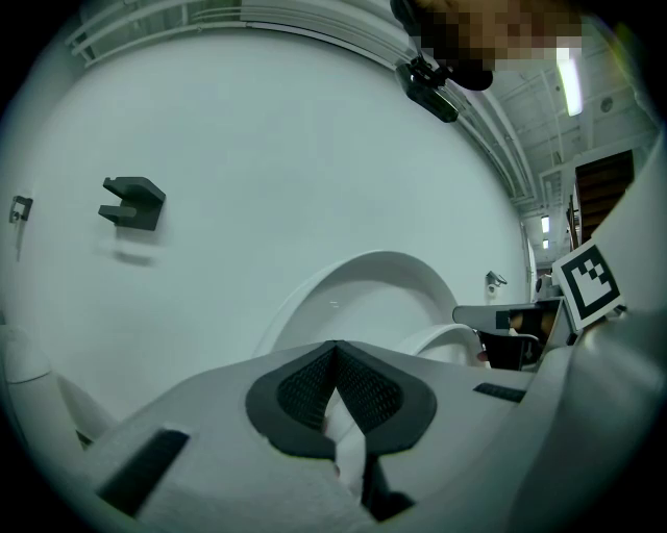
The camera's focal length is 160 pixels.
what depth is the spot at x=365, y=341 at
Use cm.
16.8 cm
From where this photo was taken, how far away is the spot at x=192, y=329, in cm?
11.3 cm
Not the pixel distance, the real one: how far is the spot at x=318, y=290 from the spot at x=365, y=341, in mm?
82 mm
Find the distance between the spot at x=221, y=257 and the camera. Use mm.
140 mm
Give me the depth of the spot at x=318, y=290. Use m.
0.154 m
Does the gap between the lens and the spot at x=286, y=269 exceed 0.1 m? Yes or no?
Yes
